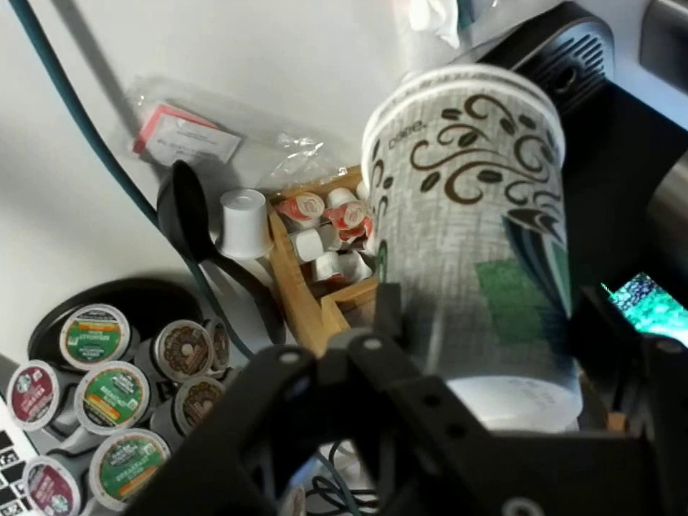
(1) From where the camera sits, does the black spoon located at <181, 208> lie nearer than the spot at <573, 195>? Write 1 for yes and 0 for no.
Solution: 1
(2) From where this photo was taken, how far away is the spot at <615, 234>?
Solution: 0.472 m
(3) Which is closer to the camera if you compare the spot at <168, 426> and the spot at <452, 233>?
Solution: the spot at <452, 233>
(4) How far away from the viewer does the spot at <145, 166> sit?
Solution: 0.409 m
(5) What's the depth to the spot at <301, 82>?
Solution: 0.419 m
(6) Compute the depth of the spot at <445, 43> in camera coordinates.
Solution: 0.444 m
